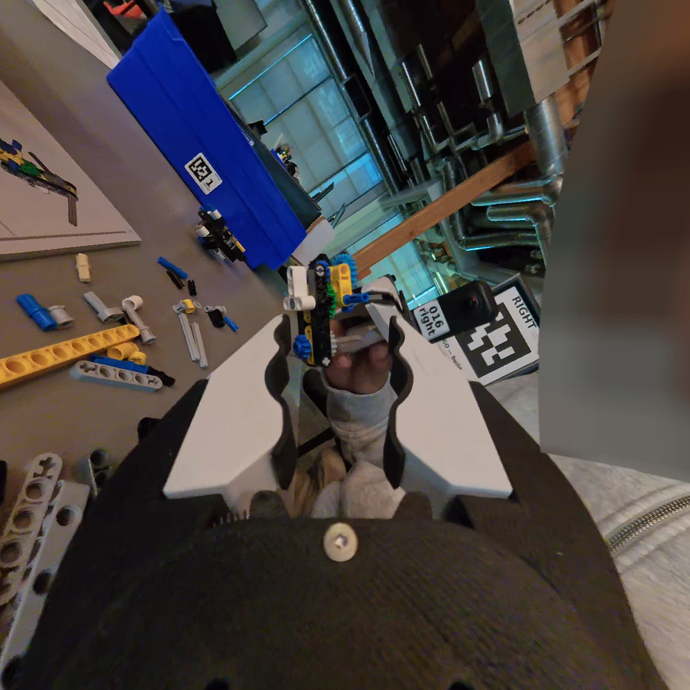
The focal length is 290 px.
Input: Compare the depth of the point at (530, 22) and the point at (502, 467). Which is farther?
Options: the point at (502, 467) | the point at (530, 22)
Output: the point at (530, 22)
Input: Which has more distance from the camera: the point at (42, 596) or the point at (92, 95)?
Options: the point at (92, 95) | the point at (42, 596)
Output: the point at (92, 95)
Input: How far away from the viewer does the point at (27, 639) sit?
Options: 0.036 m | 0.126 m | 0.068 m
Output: 0.068 m
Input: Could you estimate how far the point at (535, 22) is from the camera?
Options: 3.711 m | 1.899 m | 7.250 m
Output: 1.899 m
